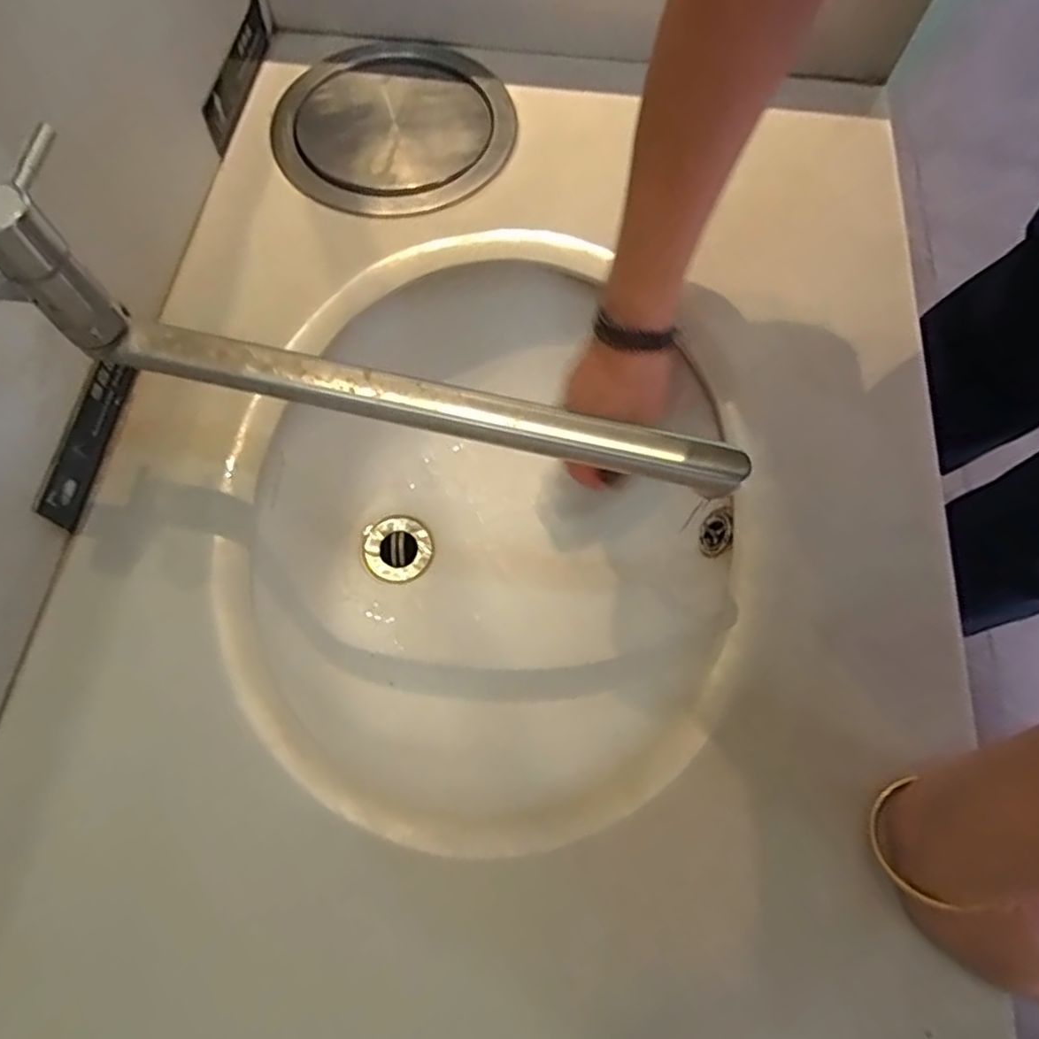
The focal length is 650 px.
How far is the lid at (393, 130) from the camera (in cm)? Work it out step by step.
Endpoints: (270, 128), (518, 128)
Actual span ~ 20.8 cm
Span in pixels = 518 - 270 = 248 px
Distance = focal length * actual span / span in pixels = 650 * 20.8 / 248 = 54.5 cm
